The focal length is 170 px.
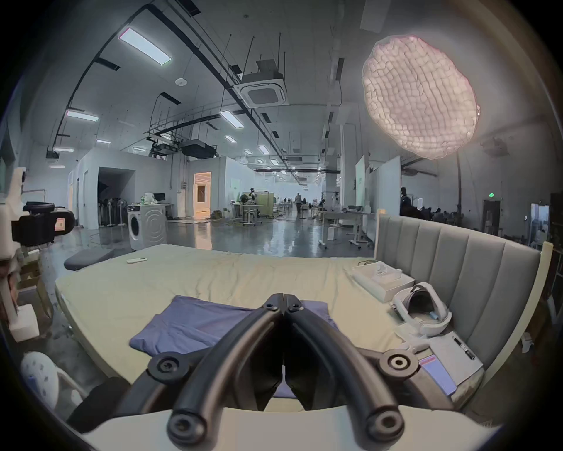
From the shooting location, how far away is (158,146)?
559.6 cm

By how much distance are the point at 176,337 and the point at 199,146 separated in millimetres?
7477

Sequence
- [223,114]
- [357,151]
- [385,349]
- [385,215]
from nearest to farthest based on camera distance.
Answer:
[385,349] < [385,215] < [223,114] < [357,151]

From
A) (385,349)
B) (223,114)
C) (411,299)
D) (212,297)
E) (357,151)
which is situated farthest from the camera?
(357,151)

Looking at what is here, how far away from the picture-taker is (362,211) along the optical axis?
357.2cm

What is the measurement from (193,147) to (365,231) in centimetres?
731.3

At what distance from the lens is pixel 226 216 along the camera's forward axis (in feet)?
23.015

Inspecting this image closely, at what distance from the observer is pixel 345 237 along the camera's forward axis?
438.3 cm

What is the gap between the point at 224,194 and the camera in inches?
280.72

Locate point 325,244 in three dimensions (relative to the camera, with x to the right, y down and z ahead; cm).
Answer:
(95.1, 39.7, 351.8)

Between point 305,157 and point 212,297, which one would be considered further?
point 305,157

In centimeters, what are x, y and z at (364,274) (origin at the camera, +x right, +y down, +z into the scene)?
(42.2, 24.6, 75.8)

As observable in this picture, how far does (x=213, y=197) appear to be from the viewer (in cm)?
722.5

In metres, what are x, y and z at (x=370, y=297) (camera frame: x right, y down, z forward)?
(0.397, 0.320, 0.638)

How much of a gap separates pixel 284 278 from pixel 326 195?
21.603 ft

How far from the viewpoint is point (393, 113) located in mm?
804

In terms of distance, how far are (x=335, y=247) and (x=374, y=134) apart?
547.0 centimetres

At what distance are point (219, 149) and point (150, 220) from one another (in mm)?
6355

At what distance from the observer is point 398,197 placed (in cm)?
228.8

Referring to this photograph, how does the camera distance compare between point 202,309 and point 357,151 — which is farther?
point 357,151

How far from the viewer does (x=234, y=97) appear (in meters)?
3.331

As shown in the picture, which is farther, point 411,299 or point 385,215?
point 385,215

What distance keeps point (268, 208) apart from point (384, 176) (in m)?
5.074
